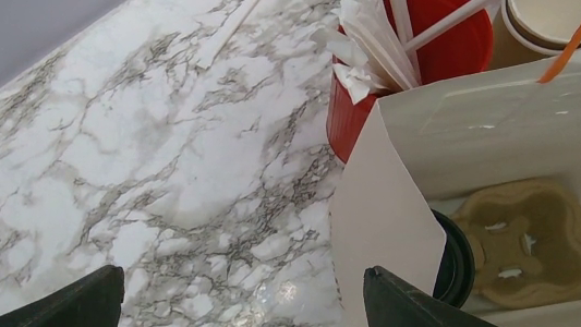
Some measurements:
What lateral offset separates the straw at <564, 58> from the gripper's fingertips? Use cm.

12.0 centimeters to the right

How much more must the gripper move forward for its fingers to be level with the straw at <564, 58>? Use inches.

roughly 2.6 inches

